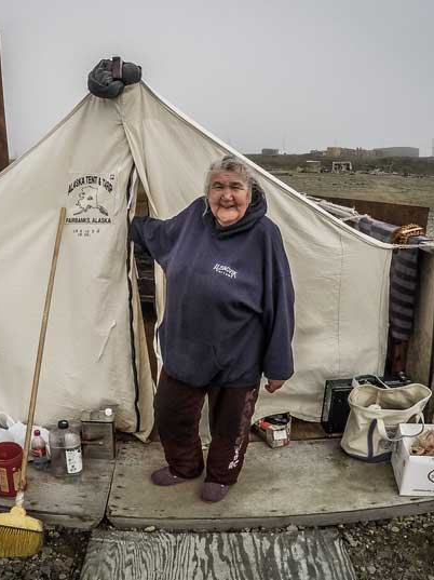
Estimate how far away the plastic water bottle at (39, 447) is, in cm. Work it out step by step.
Opposite edges: (41, 428), (40, 468)
Actual size ≈ 26.6 cm
Size in the image = √((41 - 40)² + (468 - 428)²) = 40 px
Focal length ≈ 510 px
Distance = focal length · actual size / size in the image = 510 · 26.6 / 40 = 339.1 cm
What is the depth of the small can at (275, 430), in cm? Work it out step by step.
Opposite edges: (254, 427), (290, 427)
Actual size ≈ 26.0 cm
Size in the image = 290 - 254 = 36 px
Distance = focal length · actual size / size in the image = 510 · 26.0 / 36 = 368.3 cm
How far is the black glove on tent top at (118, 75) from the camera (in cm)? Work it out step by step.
Opposite edges: (87, 78), (142, 78)
Actual size ≈ 35.2 cm
Size in the image = 142 - 87 = 55 px
Distance = focal length · actual size / size in the image = 510 · 35.2 / 55 = 326.4 cm
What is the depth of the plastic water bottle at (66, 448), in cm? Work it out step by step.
Opposite edges: (63, 419), (69, 476)
Actual size ≈ 37.3 cm
Size in the image = √((69 - 63)² + (476 - 419)²) = 57 px
Distance = focal length · actual size / size in the image = 510 · 37.3 / 57 = 333.7 cm
